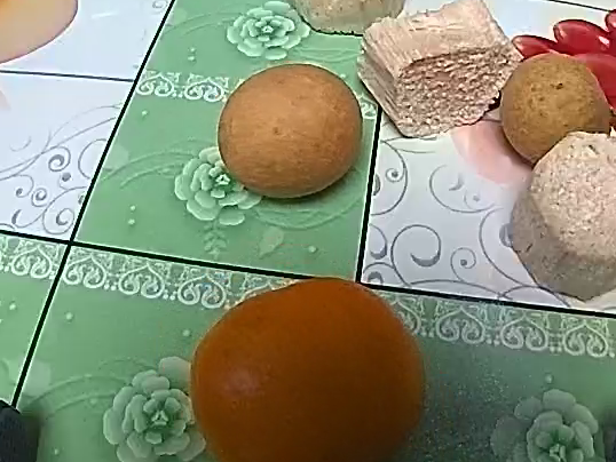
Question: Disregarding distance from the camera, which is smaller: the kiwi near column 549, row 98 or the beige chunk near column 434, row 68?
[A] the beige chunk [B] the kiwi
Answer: [B] the kiwi

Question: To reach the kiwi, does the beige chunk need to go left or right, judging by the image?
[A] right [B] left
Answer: [A] right

